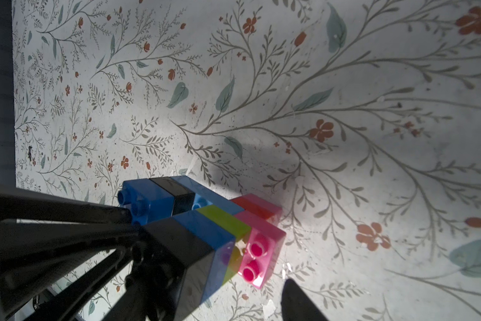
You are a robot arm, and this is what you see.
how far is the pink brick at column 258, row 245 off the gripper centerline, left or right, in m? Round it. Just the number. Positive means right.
0.02
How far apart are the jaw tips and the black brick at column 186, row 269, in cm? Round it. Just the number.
2
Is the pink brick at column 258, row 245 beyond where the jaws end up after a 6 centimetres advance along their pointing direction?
no
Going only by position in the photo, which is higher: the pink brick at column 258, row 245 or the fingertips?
the pink brick at column 258, row 245
